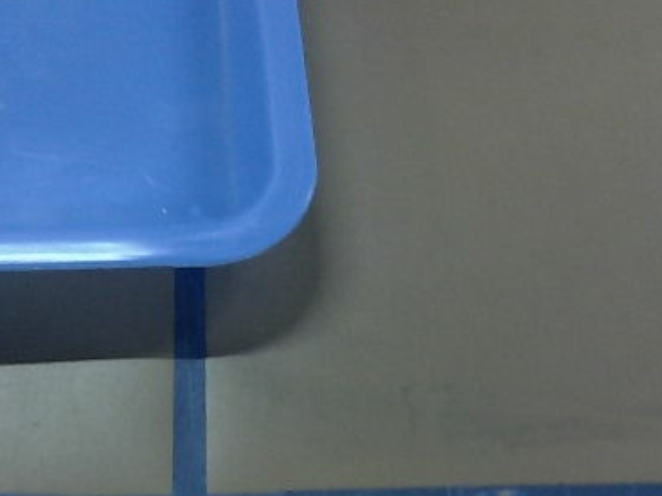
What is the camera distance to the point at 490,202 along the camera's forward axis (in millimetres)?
306

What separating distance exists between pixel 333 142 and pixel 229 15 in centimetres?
6.7

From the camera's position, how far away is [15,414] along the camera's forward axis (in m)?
0.24

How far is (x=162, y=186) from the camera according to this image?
289 millimetres

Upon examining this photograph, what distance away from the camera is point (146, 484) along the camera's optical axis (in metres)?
0.23

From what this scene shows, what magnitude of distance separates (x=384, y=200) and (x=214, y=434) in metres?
0.10

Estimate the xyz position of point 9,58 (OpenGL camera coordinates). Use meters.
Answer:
(-0.119, 0.071, -0.311)

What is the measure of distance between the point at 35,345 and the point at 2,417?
0.03 m

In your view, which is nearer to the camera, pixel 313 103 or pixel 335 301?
pixel 335 301

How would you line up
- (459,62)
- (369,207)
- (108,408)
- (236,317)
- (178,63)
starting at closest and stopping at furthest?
(108,408) < (236,317) < (369,207) < (178,63) < (459,62)

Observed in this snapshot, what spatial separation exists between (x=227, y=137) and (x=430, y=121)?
77mm

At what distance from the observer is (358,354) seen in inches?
10.50

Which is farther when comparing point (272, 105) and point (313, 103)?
point (313, 103)

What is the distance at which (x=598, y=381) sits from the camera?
10.76 inches

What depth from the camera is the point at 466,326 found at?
0.911 feet

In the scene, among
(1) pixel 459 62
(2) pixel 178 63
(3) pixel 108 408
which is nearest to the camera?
(3) pixel 108 408

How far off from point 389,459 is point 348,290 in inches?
2.31

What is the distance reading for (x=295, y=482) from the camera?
242 mm

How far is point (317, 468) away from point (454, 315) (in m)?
0.07

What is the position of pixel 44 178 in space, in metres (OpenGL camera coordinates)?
(-0.098, 0.024, -0.284)

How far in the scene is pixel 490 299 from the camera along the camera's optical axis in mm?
285

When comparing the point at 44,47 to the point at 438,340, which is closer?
the point at 438,340

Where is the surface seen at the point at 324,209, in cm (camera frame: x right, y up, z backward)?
(-0.2, 1.3, -29.5)
